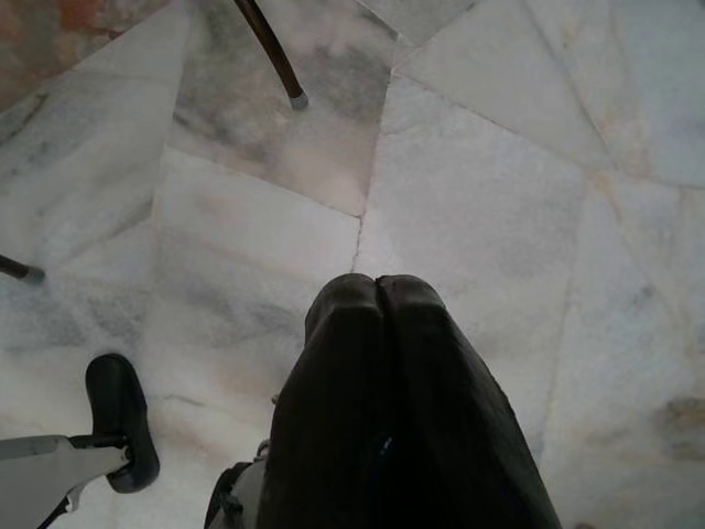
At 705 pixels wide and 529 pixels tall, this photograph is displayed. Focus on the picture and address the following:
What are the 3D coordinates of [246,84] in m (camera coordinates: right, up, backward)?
(-0.154, 0.260, -0.662)

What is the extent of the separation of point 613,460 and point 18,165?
97.3 cm

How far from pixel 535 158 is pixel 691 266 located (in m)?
0.288

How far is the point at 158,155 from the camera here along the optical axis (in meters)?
0.653

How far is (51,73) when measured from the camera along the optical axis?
16.12 inches

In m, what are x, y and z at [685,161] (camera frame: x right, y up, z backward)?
(0.517, 0.150, -0.682)

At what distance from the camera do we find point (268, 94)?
26.05 inches

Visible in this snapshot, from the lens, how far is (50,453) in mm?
418

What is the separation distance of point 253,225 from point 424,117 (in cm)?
30.1

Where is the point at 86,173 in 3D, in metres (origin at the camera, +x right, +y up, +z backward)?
(-0.385, 0.125, -0.651)

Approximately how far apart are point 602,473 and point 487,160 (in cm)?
49.2

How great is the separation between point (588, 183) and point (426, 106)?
27.3cm

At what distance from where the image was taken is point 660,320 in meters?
0.666

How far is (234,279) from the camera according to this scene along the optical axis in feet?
2.118

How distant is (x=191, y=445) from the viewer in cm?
63.2

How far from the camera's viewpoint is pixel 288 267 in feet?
2.127

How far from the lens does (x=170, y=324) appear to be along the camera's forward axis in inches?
25.20

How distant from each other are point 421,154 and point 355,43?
0.643ft
